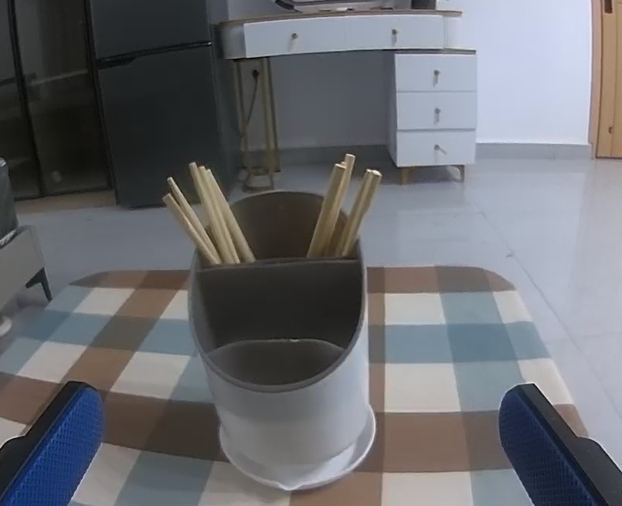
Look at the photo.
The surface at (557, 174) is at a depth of 80 inches.
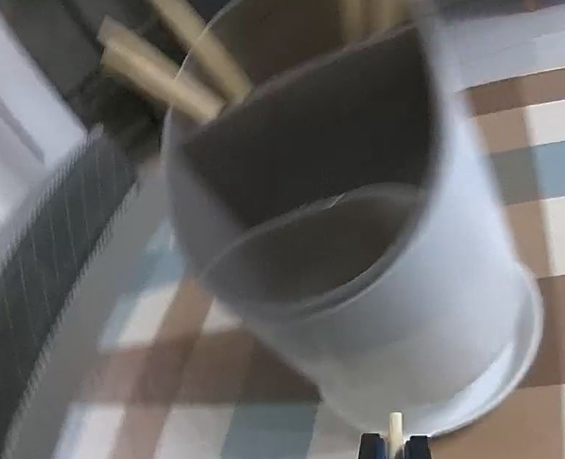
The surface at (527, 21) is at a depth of 54 inches.
